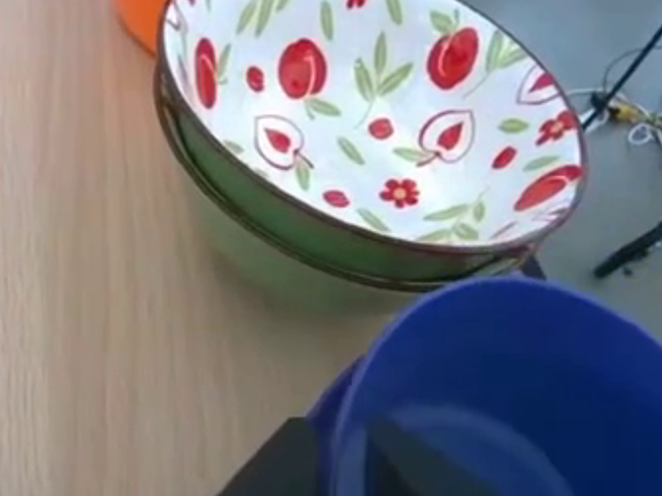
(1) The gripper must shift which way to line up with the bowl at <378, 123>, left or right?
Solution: Right.
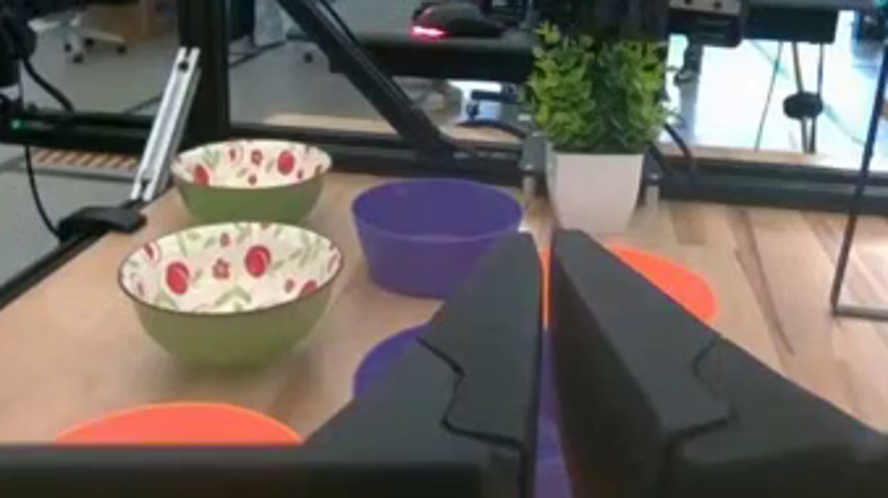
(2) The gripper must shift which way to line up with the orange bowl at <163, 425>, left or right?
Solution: Left.
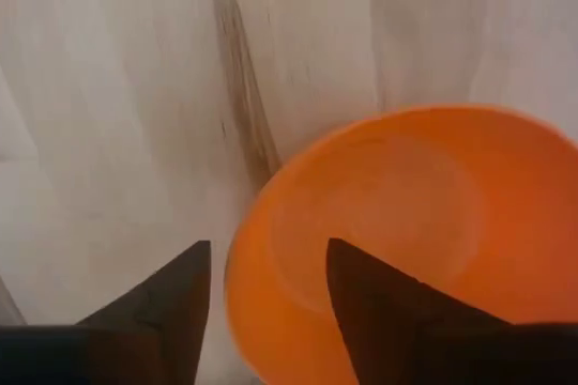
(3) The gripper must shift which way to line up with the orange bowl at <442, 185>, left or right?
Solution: Right.
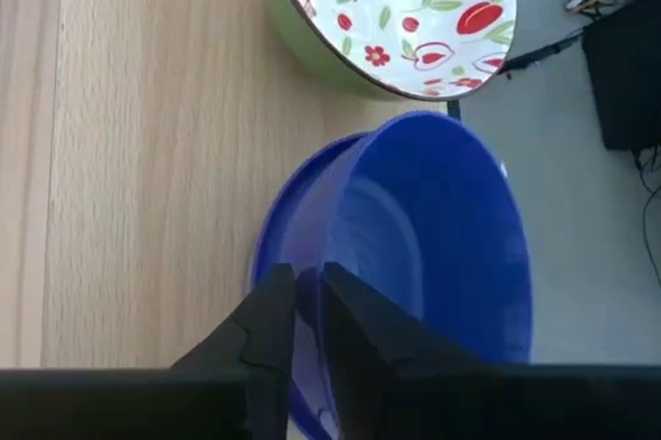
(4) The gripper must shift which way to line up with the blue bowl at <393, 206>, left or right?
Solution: Right.
